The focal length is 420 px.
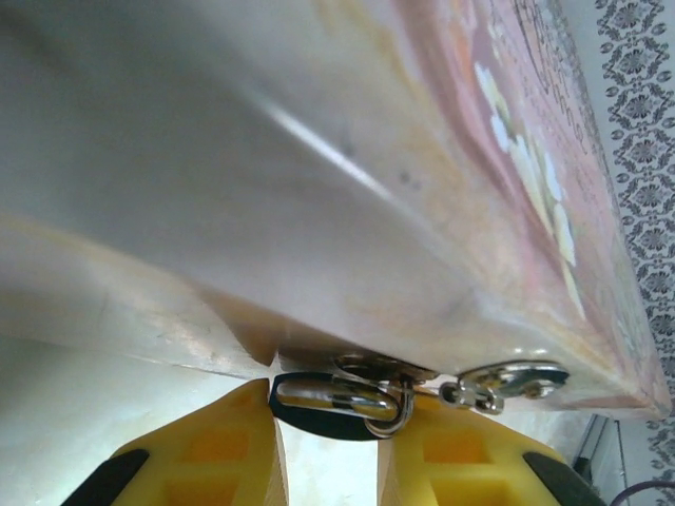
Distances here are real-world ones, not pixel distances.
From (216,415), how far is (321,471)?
4.45 inches

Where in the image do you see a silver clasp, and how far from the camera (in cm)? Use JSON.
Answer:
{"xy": [508, 380], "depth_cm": 6.7}

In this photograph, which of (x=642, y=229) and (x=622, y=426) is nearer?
(x=642, y=229)

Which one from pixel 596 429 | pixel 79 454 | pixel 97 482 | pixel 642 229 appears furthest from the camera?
pixel 642 229

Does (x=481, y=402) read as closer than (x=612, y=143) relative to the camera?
Yes

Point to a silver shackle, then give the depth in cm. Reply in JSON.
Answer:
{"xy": [353, 393], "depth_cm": 6.9}

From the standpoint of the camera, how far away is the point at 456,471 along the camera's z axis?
0.198 feet

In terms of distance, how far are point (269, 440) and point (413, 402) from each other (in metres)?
0.029

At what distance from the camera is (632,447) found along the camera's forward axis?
0.609 metres

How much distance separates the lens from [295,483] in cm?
16.0

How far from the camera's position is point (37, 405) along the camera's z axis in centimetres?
10.2

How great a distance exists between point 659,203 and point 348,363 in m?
0.650

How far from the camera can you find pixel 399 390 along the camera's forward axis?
0.071 metres

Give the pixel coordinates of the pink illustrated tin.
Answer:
[348,190]

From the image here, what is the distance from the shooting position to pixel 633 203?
0.564 m

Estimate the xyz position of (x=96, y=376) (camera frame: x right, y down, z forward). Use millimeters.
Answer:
(-64, 33, 112)

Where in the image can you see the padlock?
(316, 409)

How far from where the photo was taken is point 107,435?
113 mm

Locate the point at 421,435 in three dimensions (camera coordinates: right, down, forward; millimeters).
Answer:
(16, 31, 71)

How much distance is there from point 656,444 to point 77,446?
2.463 feet

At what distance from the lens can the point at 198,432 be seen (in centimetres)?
7.0
